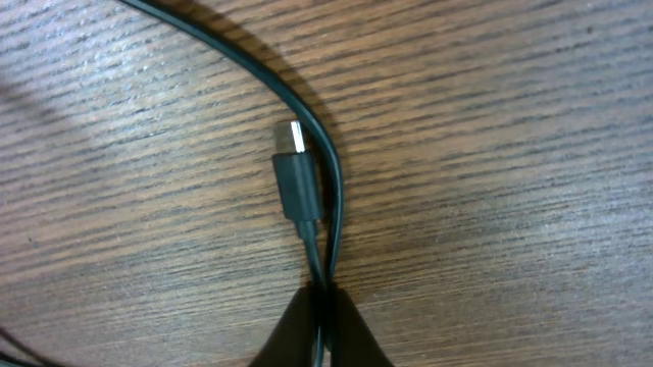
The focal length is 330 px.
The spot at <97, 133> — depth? 3.2 inches.
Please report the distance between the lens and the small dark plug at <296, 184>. 3.1 inches.
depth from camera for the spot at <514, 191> 3.3 inches.
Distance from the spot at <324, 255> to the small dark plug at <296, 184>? 1.0 inches.
